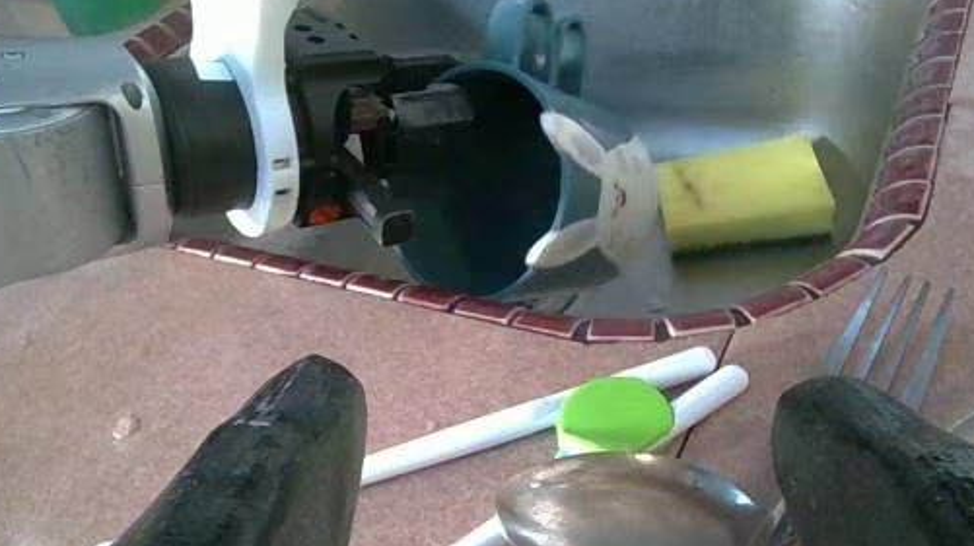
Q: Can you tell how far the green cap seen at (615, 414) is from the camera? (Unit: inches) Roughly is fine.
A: I'd say 7 inches.
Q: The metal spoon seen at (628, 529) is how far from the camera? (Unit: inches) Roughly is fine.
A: Around 6 inches.
